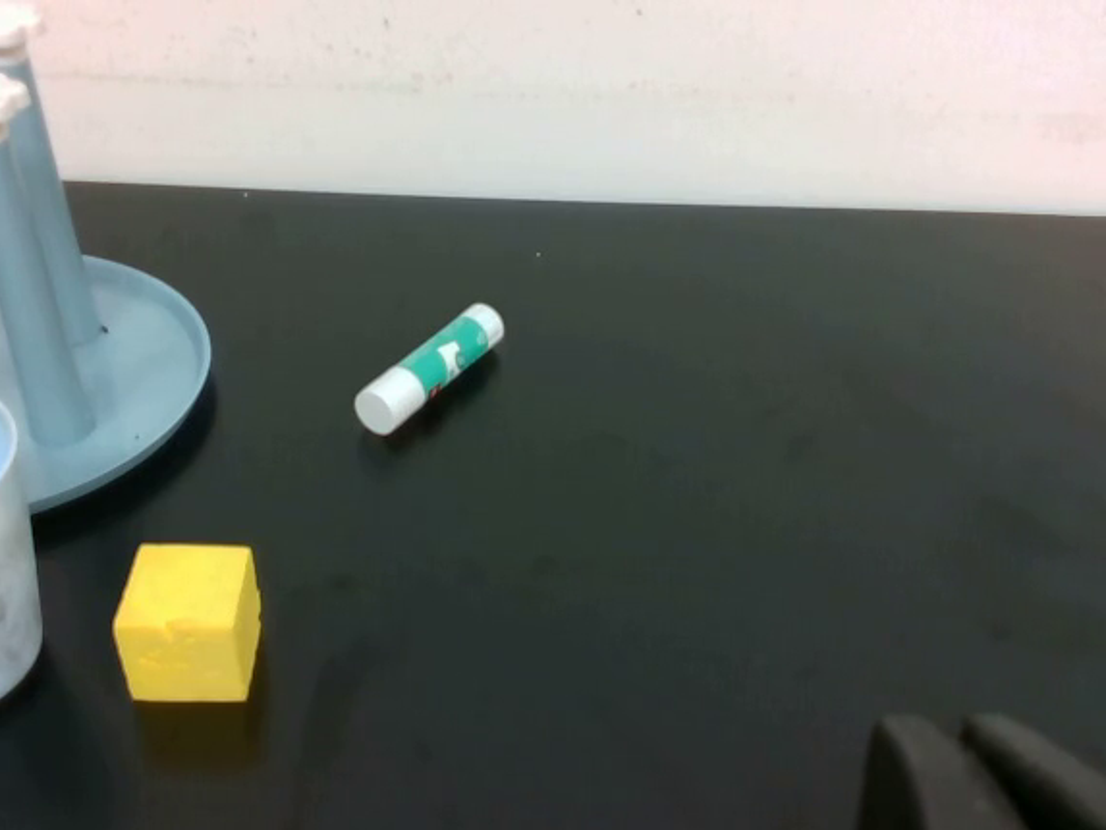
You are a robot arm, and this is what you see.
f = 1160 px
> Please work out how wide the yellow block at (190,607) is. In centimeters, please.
4.2 centimeters.
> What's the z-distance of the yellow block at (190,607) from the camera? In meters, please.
0.315 meters.
